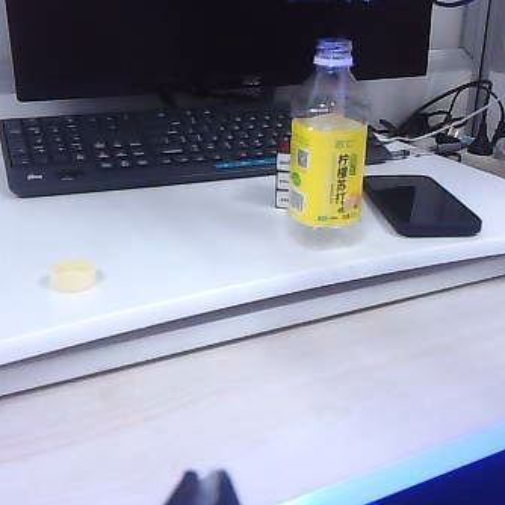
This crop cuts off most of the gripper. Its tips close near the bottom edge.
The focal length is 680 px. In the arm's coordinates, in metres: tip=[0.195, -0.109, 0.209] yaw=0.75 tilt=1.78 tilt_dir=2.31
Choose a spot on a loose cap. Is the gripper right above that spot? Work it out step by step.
Loose cap: pixel (74, 275)
Spot straight below the gripper: below the picture
Gap right in the picture ~ -0.140 m
Gap up in the picture ~ 0.396 m
Picture right, in the arm's axes = (cos(yaw), sin(yaw)) = (cos(0.75), sin(0.75)) = (0.732, 0.682)
Picture up, in the arm's axes = (-sin(yaw), cos(yaw)) = (-0.682, 0.732)
Move = gap right * picture right + gap up * picture up = -0.140 * (0.732, 0.682) + 0.396 * (-0.682, 0.732) = (-0.373, 0.194) m
Target = tip + move = (0.195, -0.109) + (-0.373, 0.194) = (-0.178, 0.085) m
Distance to move = sqrt((-0.373)**2 + 0.194**2) = 0.420 m
Lined up (within 0.02 m)? 0.420 >= 0.02, so no
